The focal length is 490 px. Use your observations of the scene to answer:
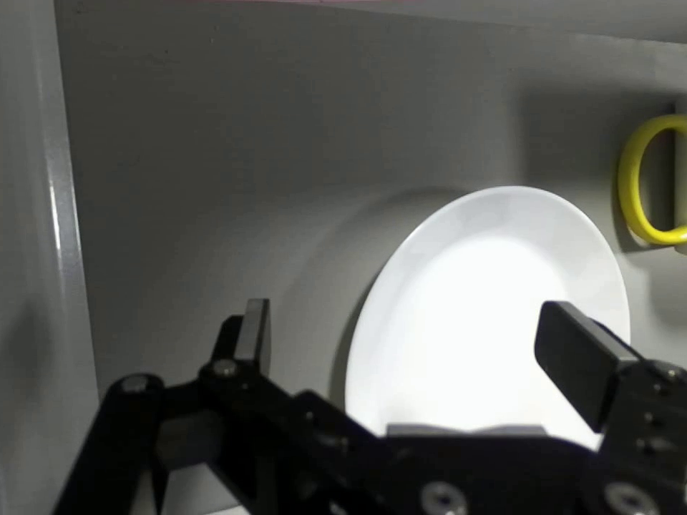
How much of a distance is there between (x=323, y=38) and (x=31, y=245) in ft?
0.484

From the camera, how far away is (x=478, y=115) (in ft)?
0.854

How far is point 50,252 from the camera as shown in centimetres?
16.9

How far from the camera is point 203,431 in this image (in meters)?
0.106

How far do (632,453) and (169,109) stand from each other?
183mm

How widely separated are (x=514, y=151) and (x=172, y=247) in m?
0.188

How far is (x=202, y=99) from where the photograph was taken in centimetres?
19.7

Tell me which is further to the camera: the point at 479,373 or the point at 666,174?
the point at 666,174

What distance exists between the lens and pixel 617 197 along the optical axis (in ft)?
1.034

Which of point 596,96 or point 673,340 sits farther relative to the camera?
point 673,340

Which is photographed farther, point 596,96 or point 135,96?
point 596,96

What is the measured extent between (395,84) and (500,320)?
141 mm

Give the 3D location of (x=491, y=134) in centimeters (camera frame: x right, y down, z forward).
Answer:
(7.7, -6.5, 26.5)

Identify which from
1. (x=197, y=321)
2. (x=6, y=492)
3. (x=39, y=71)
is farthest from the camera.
(x=197, y=321)

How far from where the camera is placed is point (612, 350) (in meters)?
0.128

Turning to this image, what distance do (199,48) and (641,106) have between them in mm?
268

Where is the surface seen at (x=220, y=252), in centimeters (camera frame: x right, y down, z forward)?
(-5.3, -0.2, 20.7)

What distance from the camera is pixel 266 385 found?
0.104 meters

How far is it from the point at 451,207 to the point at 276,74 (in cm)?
10.3

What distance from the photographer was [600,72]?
29.6cm

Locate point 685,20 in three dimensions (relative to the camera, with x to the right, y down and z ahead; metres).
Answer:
(0.185, -0.129, 0.281)

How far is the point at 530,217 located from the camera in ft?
0.885

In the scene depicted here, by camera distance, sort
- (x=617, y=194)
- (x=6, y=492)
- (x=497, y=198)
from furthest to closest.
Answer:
1. (x=617, y=194)
2. (x=497, y=198)
3. (x=6, y=492)
